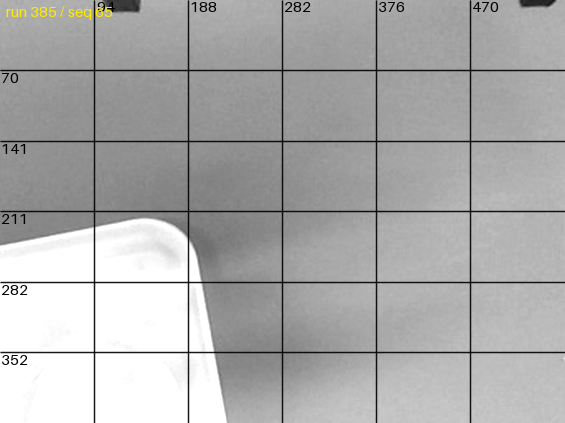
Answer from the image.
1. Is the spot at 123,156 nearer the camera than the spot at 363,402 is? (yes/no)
No
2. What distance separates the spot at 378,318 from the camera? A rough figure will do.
Approx. 15 inches
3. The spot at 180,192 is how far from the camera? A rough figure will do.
Approx. 16 inches
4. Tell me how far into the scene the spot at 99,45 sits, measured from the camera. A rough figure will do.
Approx. 18 inches
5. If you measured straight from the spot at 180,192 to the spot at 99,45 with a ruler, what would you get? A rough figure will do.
Approx. 5 inches
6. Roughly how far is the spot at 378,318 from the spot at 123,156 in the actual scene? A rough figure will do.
Approx. 8 inches
